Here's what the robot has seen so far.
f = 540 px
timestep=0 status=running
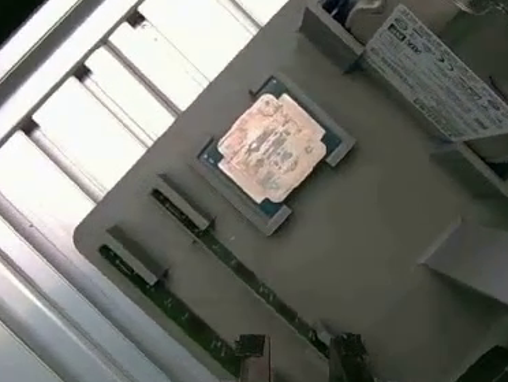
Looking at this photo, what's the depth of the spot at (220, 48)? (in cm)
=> Looks like 28.2 cm.
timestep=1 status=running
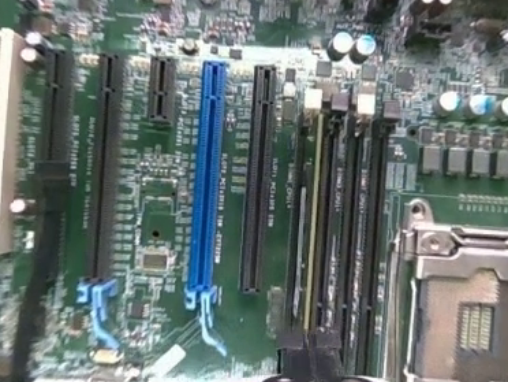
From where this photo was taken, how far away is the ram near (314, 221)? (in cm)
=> Roughly 22.0 cm from the viewpoint.
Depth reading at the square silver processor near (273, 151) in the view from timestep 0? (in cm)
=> It's about 26.3 cm away.
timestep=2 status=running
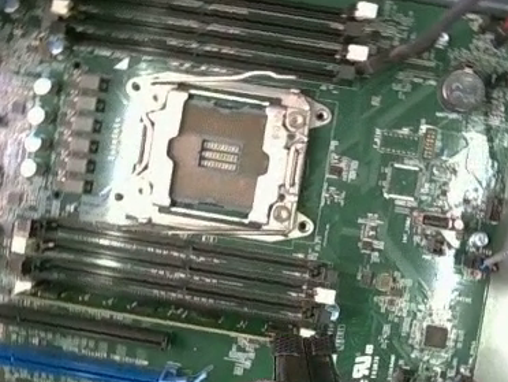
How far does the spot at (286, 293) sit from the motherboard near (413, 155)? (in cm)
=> Around 9.4 cm, point to point.
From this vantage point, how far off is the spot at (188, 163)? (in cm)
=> Depth: 27.1 cm.
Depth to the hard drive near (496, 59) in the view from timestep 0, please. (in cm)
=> That's 16.2 cm.
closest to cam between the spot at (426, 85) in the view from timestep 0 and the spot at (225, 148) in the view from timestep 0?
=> I'd say the spot at (426, 85) in the view from timestep 0.
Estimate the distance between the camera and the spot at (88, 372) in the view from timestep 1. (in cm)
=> It's 22.1 cm away.
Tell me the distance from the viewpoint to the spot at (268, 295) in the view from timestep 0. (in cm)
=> About 26.9 cm from the camera.
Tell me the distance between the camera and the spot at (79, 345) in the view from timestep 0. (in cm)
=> The spot at (79, 345) in the view from timestep 0 sits about 28.6 cm away.
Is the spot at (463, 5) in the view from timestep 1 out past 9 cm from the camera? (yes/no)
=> yes
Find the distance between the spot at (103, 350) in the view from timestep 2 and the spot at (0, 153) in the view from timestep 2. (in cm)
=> The distance is about 11.4 cm.
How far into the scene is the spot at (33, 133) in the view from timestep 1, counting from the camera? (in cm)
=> 22.0 cm, roughly.
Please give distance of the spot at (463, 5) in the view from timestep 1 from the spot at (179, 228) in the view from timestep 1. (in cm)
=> ~15.2 cm
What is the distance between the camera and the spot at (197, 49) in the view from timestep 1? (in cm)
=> Close to 22.1 cm.
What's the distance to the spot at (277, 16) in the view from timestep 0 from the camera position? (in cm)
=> The depth is 27.6 cm.
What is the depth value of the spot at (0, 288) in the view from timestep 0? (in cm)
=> Somewhere near 28.7 cm.
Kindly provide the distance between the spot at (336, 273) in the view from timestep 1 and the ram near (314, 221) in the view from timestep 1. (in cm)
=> 2.3 cm
